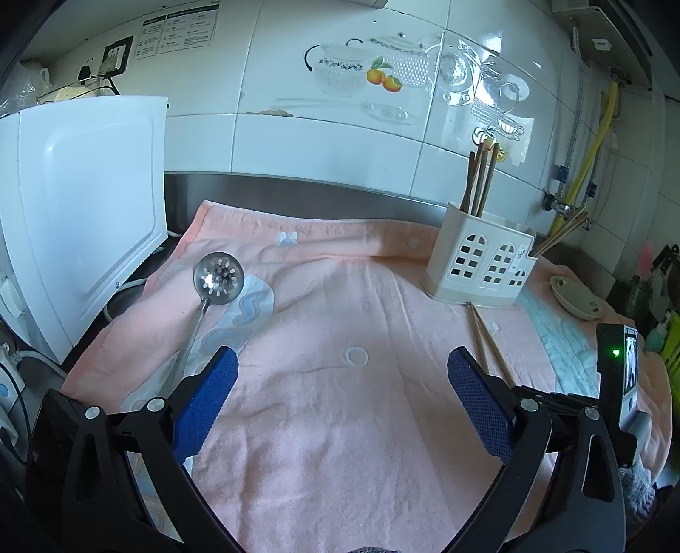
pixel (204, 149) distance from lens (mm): 378
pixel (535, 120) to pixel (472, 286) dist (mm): 429
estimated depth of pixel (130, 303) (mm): 257
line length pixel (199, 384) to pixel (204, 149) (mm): 444
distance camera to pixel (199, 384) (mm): 77
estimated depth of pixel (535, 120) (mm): 388
